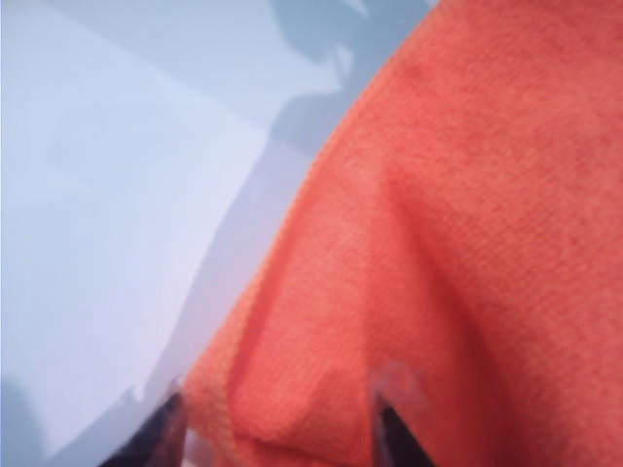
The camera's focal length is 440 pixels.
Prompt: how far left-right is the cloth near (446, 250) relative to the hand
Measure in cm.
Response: right: 4.4

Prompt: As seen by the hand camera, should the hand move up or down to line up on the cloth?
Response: up

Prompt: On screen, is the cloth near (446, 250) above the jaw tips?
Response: yes

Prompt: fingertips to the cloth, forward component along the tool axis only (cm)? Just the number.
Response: 4.1

